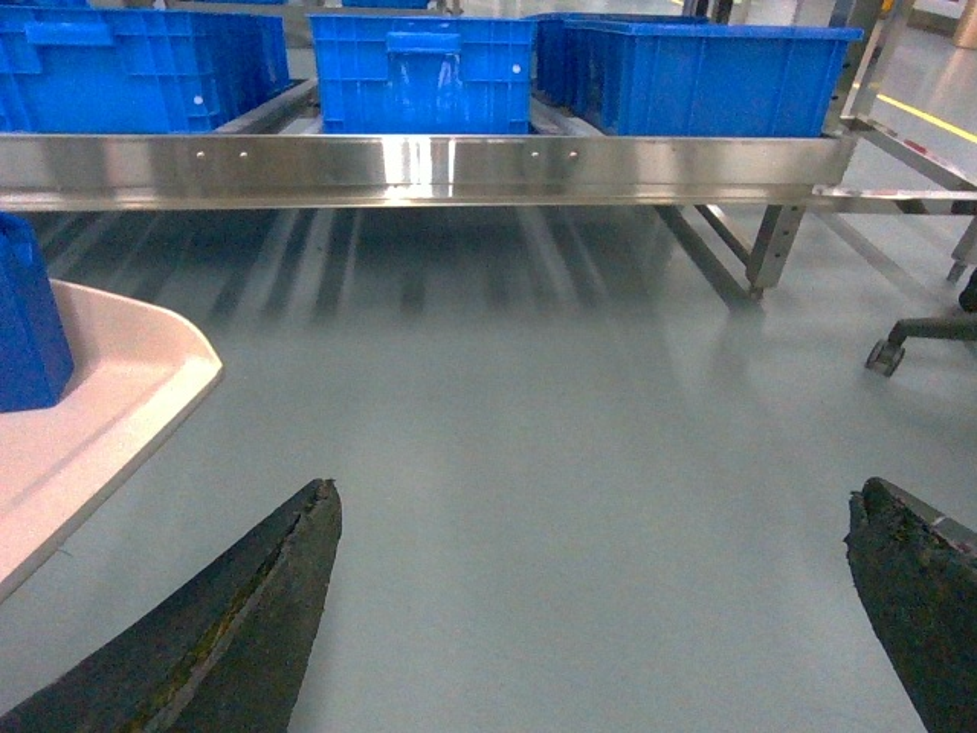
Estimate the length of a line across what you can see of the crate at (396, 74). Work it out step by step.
Real size ≈ 29.5 cm
Edge pixels: (318, 74), (528, 74)
Size in the image = 528 − 318 = 210 px
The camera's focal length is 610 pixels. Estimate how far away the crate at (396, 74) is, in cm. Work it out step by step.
Distance from the camera = focal length × real size / size in the image = 610 × 29.5 / 210 = 85.7 cm
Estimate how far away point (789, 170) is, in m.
0.95
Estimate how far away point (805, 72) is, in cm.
90.6
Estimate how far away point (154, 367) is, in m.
0.31
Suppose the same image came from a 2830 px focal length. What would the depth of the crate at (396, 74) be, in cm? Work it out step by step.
Distance from the camera = focal length × real size / size in the image = 2830 × 29.5 / 210 = 397.5 cm
